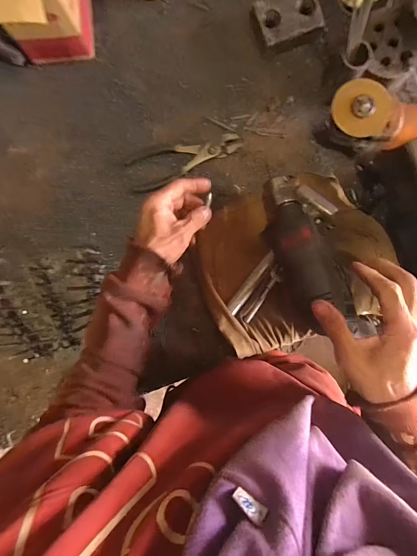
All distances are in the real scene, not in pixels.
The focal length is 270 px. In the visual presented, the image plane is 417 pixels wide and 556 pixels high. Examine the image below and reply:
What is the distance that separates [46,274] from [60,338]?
0.121 m

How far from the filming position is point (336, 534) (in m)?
0.144

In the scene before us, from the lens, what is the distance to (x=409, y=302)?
0.892ft

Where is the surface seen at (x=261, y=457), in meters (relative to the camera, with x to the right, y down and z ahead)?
(0.034, 0.116, 0.172)

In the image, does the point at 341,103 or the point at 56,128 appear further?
the point at 56,128

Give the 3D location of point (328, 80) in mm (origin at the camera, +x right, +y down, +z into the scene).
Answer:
(204, -337, 454)

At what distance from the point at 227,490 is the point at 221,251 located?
1.125 feet

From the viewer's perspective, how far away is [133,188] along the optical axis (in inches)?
18.71

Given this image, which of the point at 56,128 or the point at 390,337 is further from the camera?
the point at 56,128

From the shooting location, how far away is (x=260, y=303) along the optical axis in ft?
1.495

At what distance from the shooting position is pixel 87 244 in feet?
1.548

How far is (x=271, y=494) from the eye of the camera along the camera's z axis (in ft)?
0.489

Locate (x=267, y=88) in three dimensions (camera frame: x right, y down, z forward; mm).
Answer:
(101, -326, 458)

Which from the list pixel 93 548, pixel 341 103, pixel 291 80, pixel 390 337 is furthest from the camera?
pixel 291 80

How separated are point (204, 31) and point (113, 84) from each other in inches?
7.20

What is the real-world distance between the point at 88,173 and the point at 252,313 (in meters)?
0.378

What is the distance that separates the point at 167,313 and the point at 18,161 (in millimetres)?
375

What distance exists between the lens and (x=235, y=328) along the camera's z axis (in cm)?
44.3

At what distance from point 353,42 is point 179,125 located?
278mm

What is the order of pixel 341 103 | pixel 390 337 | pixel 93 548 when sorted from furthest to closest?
pixel 341 103, pixel 390 337, pixel 93 548

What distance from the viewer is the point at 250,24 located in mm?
457

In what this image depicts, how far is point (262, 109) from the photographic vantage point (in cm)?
45.7

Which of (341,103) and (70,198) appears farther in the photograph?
(70,198)
